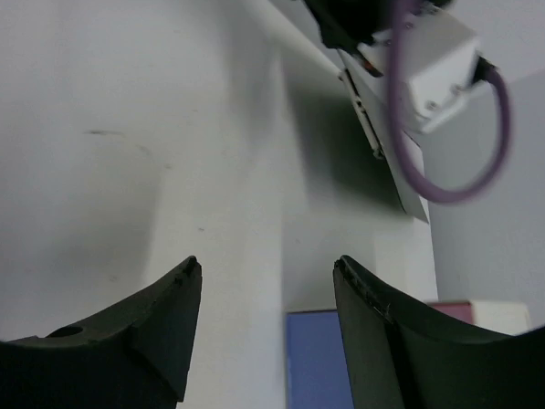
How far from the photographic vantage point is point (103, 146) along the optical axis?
0.783 ft

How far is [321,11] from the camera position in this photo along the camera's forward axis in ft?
0.86

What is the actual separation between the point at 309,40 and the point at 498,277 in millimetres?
496

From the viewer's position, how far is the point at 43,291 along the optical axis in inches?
7.62

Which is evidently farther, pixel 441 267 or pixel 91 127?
pixel 441 267

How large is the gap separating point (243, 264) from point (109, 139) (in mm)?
142

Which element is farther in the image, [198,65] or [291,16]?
[291,16]

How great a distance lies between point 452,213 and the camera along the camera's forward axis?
69.1 cm

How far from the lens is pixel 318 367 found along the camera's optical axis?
0.940 ft

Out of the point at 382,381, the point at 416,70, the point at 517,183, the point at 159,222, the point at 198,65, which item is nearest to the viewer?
the point at 382,381

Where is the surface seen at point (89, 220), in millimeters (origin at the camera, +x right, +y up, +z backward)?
(-114, -10, -220)

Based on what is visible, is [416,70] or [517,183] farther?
[517,183]

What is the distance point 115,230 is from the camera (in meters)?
0.23

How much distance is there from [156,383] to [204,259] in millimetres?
187

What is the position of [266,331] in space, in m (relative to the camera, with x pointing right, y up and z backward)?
(-0.006, -0.108, -0.303)

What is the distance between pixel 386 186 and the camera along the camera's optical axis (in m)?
0.54

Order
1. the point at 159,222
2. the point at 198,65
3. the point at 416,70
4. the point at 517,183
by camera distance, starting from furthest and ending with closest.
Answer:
the point at 517,183 > the point at 198,65 > the point at 159,222 > the point at 416,70

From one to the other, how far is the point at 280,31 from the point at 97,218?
323 millimetres

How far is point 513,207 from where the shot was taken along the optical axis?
0.62 m

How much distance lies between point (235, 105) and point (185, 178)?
0.10 metres

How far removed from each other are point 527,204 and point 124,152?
65.1cm

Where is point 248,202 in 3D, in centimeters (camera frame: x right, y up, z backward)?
(-2.2, 0.2, -32.5)

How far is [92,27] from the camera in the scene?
0.25 meters
